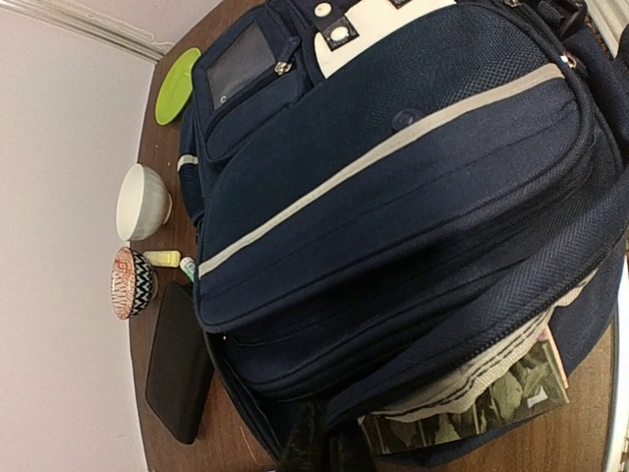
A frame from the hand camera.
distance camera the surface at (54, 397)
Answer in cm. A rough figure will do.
Around 42 centimetres.
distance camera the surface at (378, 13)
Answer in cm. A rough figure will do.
Around 19 centimetres.
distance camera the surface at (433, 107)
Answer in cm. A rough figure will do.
Around 13 centimetres.
